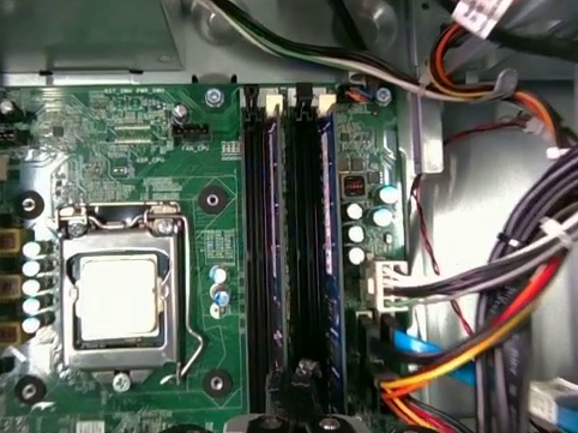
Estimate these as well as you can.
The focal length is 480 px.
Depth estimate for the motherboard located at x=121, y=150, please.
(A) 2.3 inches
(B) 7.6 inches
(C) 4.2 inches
(B)
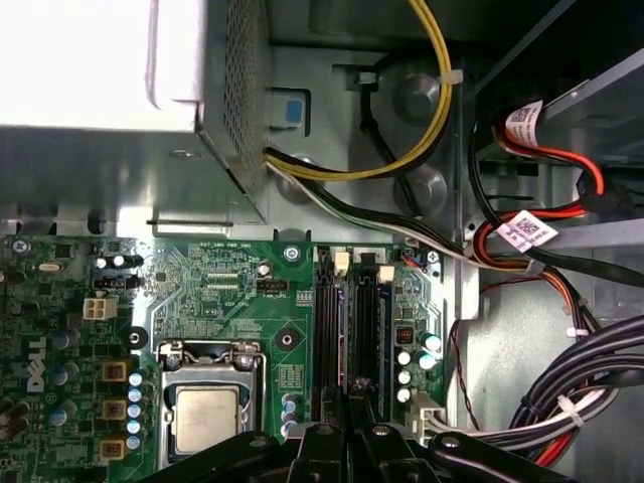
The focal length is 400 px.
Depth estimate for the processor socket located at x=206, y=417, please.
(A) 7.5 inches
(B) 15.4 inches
(A)
